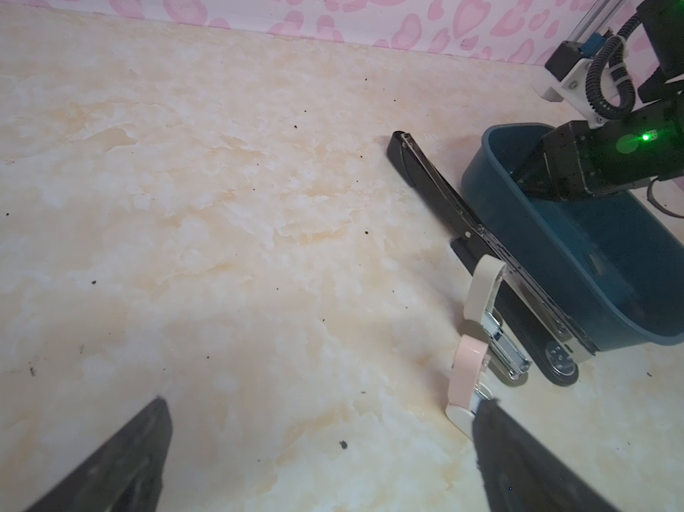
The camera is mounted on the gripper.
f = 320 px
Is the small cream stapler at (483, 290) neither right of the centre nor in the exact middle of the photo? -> no
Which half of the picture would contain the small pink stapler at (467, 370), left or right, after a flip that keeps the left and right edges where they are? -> right
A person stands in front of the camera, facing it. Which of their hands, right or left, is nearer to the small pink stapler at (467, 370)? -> left
